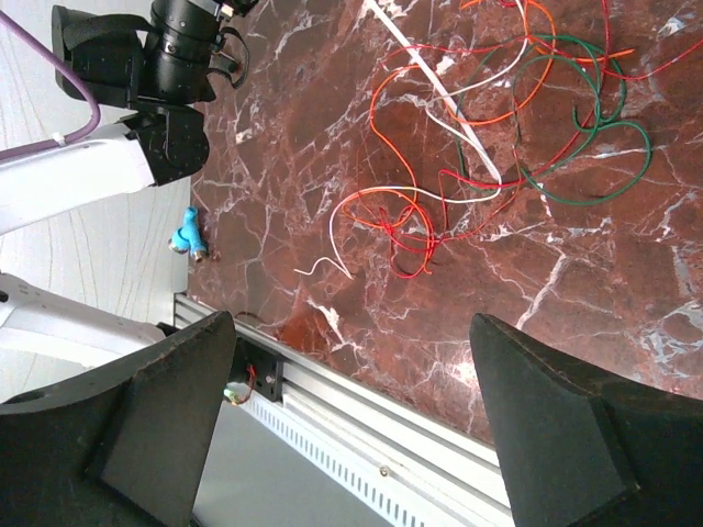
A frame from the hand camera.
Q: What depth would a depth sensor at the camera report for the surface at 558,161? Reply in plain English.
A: About 31.3 cm.
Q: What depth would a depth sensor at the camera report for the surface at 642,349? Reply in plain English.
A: About 27.6 cm.
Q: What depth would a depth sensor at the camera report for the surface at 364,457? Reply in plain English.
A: About 46.7 cm.
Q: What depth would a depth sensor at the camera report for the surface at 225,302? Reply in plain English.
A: About 71.7 cm.
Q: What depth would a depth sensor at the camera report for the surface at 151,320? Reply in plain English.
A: About 86.3 cm.
